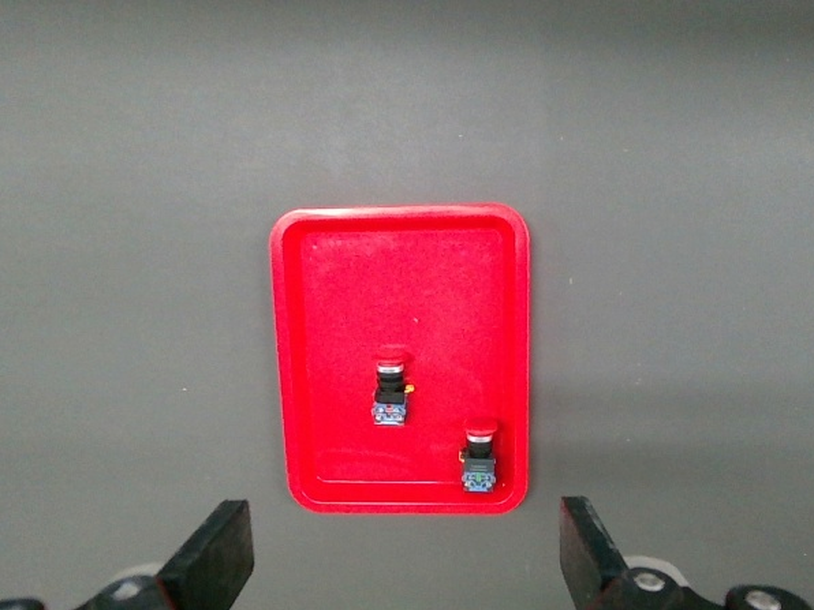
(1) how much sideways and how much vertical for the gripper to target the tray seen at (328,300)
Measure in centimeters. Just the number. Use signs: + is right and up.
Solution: (-11.3, 6.1)
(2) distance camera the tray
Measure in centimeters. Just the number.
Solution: 57.7
